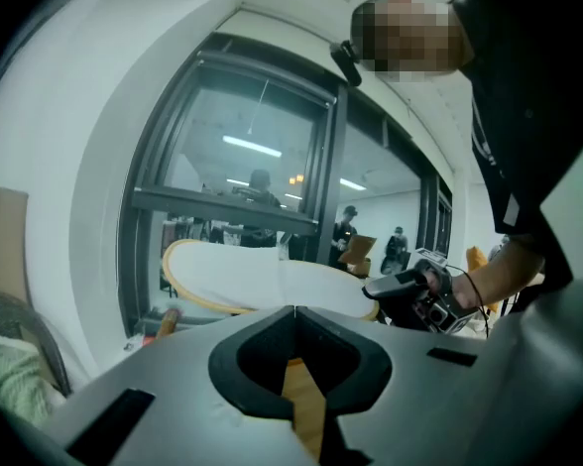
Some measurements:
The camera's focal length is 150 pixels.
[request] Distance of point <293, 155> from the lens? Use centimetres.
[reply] 89.4
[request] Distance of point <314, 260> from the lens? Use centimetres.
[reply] 75.5
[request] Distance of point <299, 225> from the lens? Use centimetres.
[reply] 72.1
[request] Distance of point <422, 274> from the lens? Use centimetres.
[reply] 19.0
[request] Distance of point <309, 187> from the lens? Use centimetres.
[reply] 80.7
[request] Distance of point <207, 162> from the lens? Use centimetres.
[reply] 73.4
